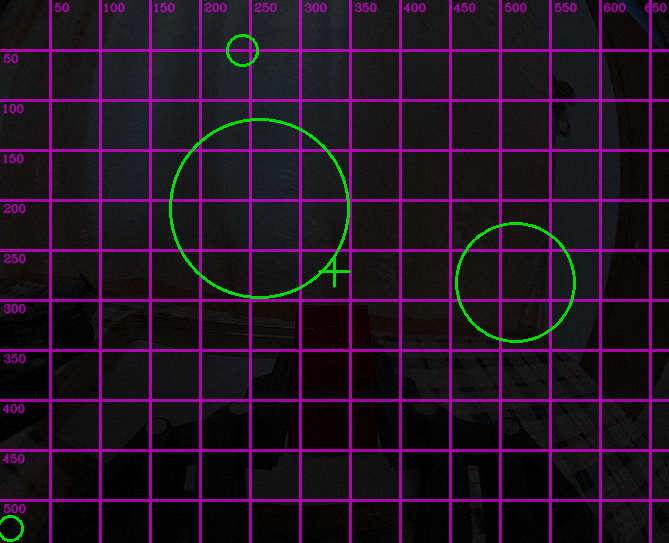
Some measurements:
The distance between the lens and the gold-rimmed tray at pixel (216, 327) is 289 millimeters.
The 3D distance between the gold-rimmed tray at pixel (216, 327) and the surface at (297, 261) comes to 139 millimeters.
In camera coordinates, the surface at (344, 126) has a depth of 325 millimeters.
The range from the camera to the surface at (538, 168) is 311 millimeters.
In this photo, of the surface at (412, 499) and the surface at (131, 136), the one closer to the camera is the surface at (412, 499).
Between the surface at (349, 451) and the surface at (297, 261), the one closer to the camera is the surface at (349, 451).
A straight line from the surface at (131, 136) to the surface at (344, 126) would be 349 millimeters long.
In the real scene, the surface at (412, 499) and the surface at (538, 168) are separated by 422 millimeters, point to point.
